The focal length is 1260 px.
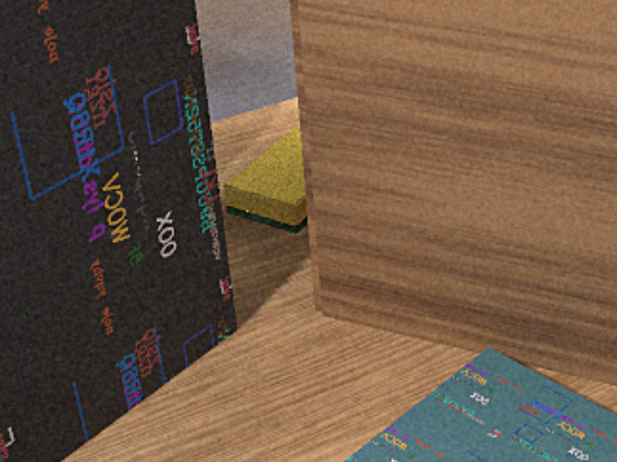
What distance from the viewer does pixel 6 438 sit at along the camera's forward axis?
0.721 metres

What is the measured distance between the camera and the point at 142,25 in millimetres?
693

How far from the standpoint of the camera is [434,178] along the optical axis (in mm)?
754

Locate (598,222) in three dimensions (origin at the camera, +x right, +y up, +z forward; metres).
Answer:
(0.168, 0.005, 0.718)

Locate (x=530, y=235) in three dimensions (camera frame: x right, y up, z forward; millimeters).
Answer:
(133, -3, 745)

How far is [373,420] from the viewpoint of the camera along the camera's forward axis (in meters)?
0.770

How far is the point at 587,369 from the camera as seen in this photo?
78.1cm

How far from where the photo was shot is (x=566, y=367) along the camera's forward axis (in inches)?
31.03

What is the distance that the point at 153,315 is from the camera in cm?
78.1

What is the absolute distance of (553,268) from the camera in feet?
2.462

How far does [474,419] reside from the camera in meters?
0.749
